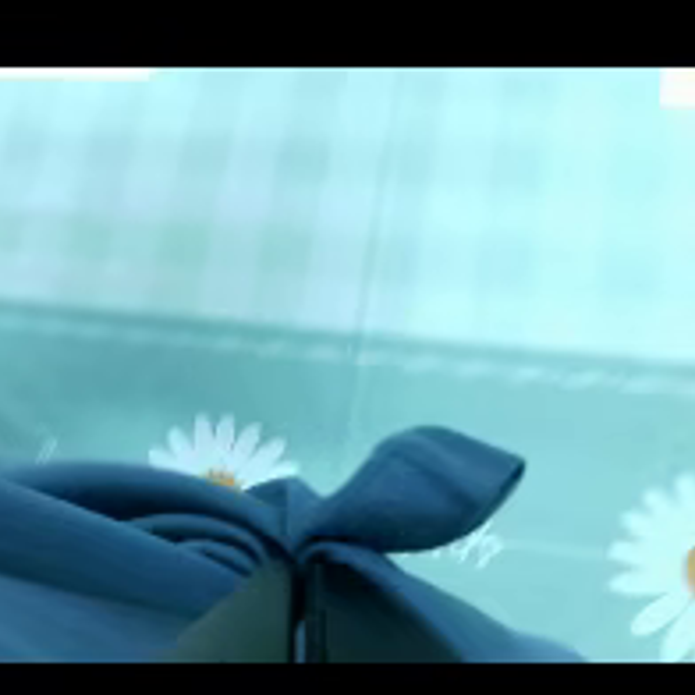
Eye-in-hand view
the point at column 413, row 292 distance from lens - 587 millimeters
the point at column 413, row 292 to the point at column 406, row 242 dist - 39 millimeters
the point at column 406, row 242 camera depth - 600 millimeters
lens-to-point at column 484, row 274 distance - 584 millimeters
